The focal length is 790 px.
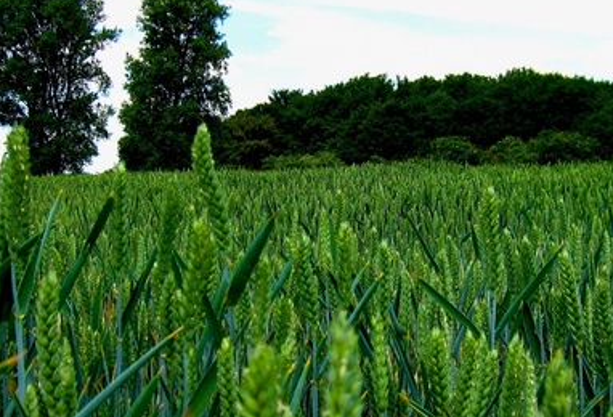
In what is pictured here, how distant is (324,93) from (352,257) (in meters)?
38.5

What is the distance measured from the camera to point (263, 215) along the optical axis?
4.05 m

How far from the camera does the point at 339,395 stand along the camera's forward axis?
1.12ft

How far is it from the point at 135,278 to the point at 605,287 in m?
1.25

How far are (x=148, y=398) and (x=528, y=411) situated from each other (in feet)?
1.10

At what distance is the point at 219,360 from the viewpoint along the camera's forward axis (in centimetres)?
71

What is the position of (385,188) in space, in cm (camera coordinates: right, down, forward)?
(57, -14, 569)

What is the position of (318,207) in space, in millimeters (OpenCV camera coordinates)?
(69, -4, 4452)

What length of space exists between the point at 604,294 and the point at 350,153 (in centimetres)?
3483

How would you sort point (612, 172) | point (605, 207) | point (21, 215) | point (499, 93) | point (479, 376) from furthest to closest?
point (499, 93) > point (612, 172) > point (605, 207) > point (21, 215) > point (479, 376)

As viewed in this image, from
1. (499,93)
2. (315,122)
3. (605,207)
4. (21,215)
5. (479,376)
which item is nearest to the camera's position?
(479,376)

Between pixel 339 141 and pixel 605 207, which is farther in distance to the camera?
pixel 339 141

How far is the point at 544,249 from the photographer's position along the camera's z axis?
226 cm

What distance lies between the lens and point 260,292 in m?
0.87

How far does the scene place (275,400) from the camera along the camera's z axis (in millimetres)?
355

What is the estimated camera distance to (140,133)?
43.8 metres

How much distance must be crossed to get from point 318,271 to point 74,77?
1875 inches

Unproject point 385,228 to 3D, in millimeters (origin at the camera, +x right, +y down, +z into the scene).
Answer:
(350, 88, 3461)

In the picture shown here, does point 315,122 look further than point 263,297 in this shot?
Yes

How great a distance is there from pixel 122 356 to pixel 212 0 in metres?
45.9

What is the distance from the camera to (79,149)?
44618mm

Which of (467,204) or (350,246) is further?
(467,204)

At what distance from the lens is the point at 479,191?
16.9 feet
